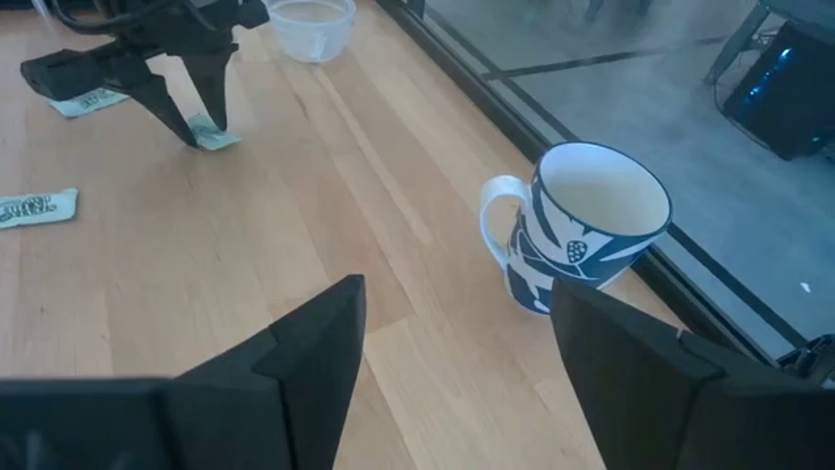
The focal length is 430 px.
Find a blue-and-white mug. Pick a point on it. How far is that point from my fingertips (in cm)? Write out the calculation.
Where the fingertips would meet: at (458, 307), depth ≈ 10.9 cm
Blue-and-white mug: at (595, 208), depth ≈ 30.6 cm
Forward = object depth - fingertip depth = 30.6 - 10.9 = 19.7 cm
Right of the fingertips ≈ 11.8 cm
Down from the fingertips ≈ -3.8 cm
Distance = √(forward² + right² + down²) = √(19.7² + 11.8² + (-3.8)²) = 23.3 cm
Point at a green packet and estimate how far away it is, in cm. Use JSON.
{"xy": [28, 209], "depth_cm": 31.3}
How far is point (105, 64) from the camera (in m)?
0.305
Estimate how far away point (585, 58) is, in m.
2.889
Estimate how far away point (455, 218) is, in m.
0.378
